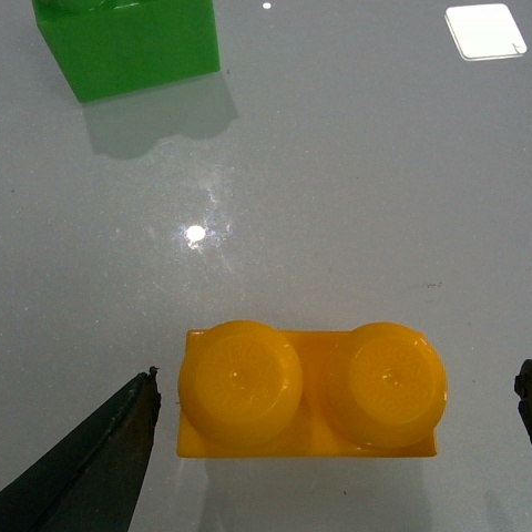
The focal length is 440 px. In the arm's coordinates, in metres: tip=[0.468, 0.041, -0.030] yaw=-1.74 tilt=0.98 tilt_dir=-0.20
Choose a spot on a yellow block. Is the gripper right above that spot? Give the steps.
Yellow block: at (311, 390)
Where the gripper would land: (325, 365)
Offset right in the picture ≈ -0.003 m
Offset up in the picture ≈ -0.006 m
Picture right, in the arm's axes = (cos(yaw), sin(yaw)) = (cos(-1.74), sin(-1.74)) = (-0.168, -0.986)
Picture up, in the arm's axes = (-sin(yaw), cos(yaw)) = (0.986, -0.168)
Move = offset right × picture right + offset up × picture up = -0.003 × (-0.168, -0.986) + (-0.006) × (0.986, -0.168) = (-0.005, 0.004) m
Goal = tip + move = (0.468, 0.041) + (-0.005, 0.004) = (0.463, 0.045) m
Length of the move = √((-0.005)² + 0.004²) = 0.006 m
Lined up (within 0.02 m)? 0.006 < 0.02, so yes
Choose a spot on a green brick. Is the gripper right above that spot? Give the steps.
Green brick: at (129, 45)
Where the gripper would land: (325, 365)
Offset right in the picture ≈ -0.070 m
Offset up in the picture ≈ 0.127 m
Picture right, in the arm's axes = (cos(yaw), sin(yaw)) = (cos(-1.74), sin(-1.74)) = (-0.168, -0.986)
Picture up, in the arm's axes = (-sin(yaw), cos(yaw)) = (0.986, -0.168)
Move = offset right × picture right + offset up × picture up = -0.070 × (-0.168, -0.986) + 0.127 × (0.986, -0.168) = (0.137, 0.048) m
Goal = tip + move = (0.468, 0.041) + (0.137, 0.048) = (0.605, 0.089) m
Length of the move = √(0.137² + 0.048²) = 0.145 m
Lined up (within 0.02 m)? 0.145 ≥ 0.02, so no
